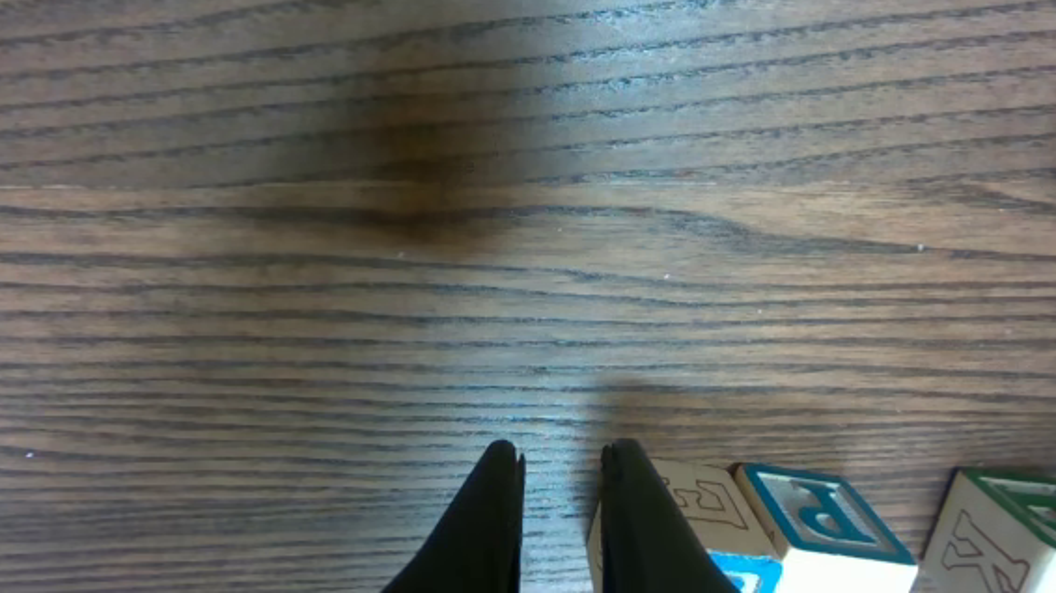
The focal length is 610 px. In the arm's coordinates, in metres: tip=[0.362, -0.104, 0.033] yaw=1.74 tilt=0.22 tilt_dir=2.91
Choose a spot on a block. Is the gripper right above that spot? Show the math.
Block: pixel (1027, 539)
Spot straight below the gripper: (535, 365)
Error right in the picture: about 0.106 m
Error up in the picture: about -0.034 m
Picture right, in the arm's axes = (cos(yaw), sin(yaw)) = (cos(1.74), sin(1.74)) = (-0.168, 0.986)
Picture up, in the arm's axes = (-sin(yaw), cos(yaw)) = (-0.986, -0.168)
Move = error right * picture right + error up * picture up = 0.106 * (-0.168, 0.986) + (-0.034) * (-0.986, -0.168) = (0.016, 0.110) m
Target = tip + move = (0.362, -0.104) + (0.016, 0.110) = (0.378, 0.006) m
Distance to move = sqrt(0.016^2 + 0.110^2) = 0.111 m
Lined up (within 0.02 m)? 0.111 >= 0.02, so no
